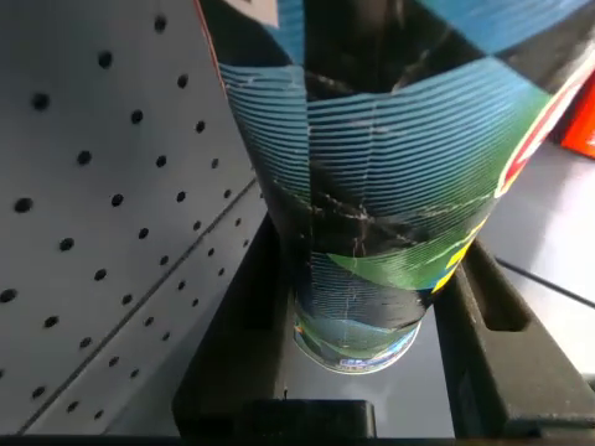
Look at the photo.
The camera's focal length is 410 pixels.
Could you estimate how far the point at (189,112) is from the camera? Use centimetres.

18.6 centimetres

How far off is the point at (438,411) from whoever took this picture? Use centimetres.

21.7 centimetres

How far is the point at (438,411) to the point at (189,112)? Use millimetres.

198 millimetres

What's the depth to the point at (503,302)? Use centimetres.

8.4 centimetres

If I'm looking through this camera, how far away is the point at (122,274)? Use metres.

0.195 metres

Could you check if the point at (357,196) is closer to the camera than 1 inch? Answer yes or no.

no

